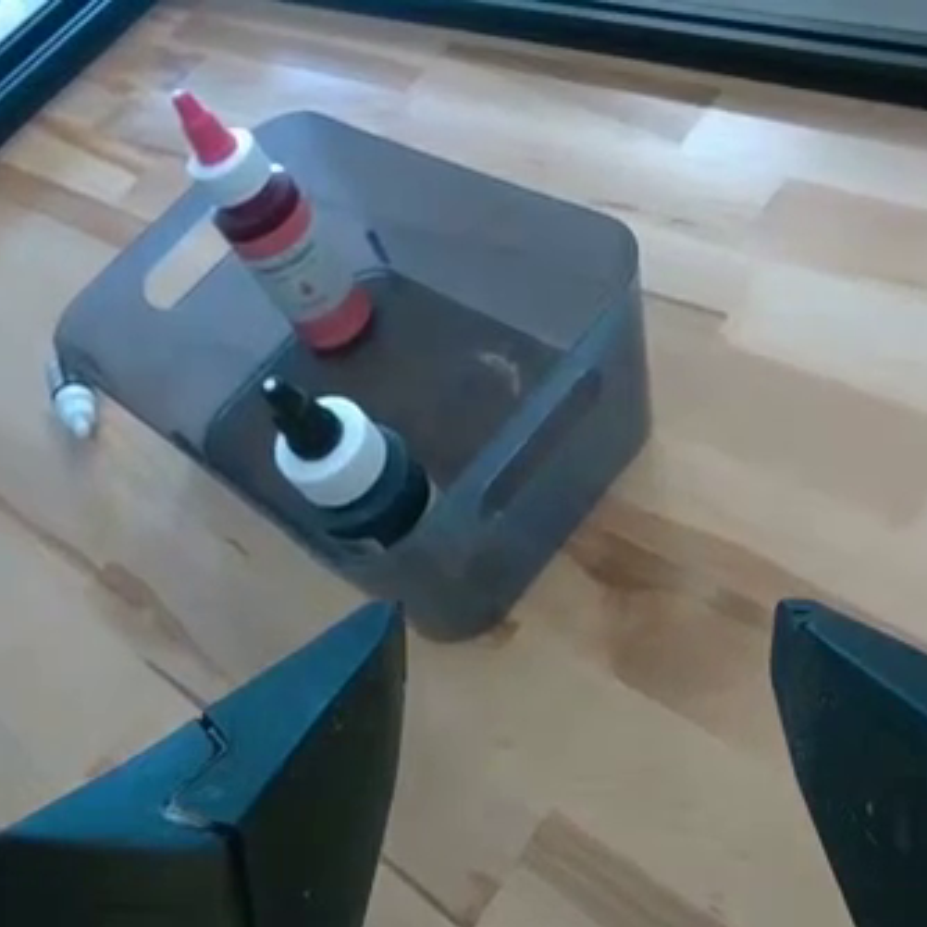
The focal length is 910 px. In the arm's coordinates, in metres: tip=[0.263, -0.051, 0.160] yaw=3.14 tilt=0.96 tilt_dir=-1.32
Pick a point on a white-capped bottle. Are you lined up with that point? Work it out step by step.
White-capped bottle: pixel (334, 456)
Spot straight below the gripper: (778, 876)
Offset right in the picture ≈ -0.090 m
Offset up in the picture ≈ 0.094 m
Picture right, in the arm's axes = (cos(yaw), sin(yaw)) = (cos(3.14), sin(3.14)) = (-1.000, 0.002)
Picture up, in the arm's axes = (-sin(yaw), cos(yaw)) = (-0.002, -1.000)
Move = offset right × picture right + offset up × picture up = -0.090 × (-1.000, 0.002) + 0.094 × (-0.002, -1.000) = (0.090, -0.094) m
Target = tip + move = (0.263, -0.051) + (0.090, -0.094) = (0.353, -0.145) m
Length of the move = √(0.090² + (-0.094)²) = 0.130 m
Lined up (within 0.02 m)? 0.130 ≥ 0.02, so no
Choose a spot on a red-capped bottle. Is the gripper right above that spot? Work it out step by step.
Red-capped bottle: pixel (256, 203)
Spot straight below the gripper: (778, 876)
Offset right in the picture ≈ -0.146 m
Offset up in the picture ≈ 0.228 m
Picture right, in the arm's axes = (cos(yaw), sin(yaw)) = (cos(3.14), sin(3.14)) = (-1.000, 0.002)
Picture up, in the arm's axes = (-sin(yaw), cos(yaw)) = (-0.002, -1.000)
Move = offset right × picture right + offset up × picture up = -0.146 × (-1.000, 0.002) + 0.228 × (-0.002, -1.000) = (0.146, -0.228) m
Target = tip + move = (0.263, -0.051) + (0.146, -0.228) = (0.409, -0.279) m
Length of the move = √(0.146² + (-0.228)²) = 0.271 m
Lined up (within 0.02 m)? 0.271 ≥ 0.02, so no
